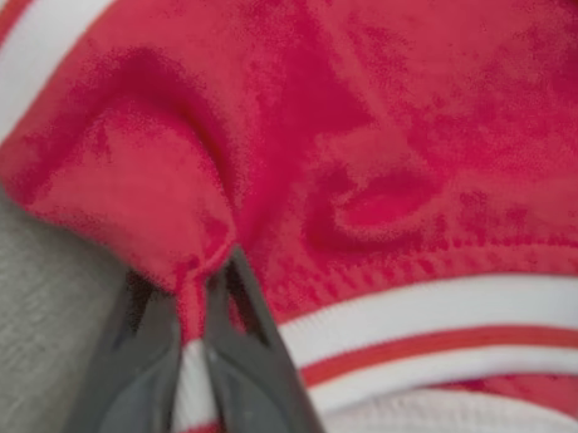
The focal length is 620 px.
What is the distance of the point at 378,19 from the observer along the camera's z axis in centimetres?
14.1

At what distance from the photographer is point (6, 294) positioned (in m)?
0.099

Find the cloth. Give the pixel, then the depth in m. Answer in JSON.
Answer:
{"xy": [407, 44], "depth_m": 0.141}

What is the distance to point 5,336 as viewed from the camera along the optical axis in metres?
0.095

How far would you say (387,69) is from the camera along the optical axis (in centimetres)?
13.7

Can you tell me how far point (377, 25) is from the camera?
140mm

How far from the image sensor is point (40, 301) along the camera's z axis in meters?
0.101

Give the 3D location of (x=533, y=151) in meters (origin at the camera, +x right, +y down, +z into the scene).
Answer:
(0.052, -0.014, 0.141)

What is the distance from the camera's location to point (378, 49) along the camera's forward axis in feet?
0.452

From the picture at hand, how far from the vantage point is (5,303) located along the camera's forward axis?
0.098m
